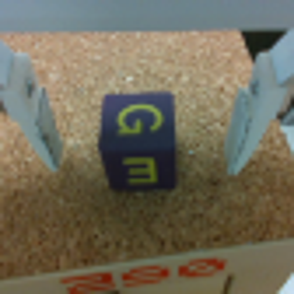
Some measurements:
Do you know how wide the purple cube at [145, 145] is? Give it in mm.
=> about 33 millimeters
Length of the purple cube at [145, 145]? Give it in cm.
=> about 4.6 centimeters
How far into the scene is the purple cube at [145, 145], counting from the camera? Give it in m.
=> about 0.164 meters
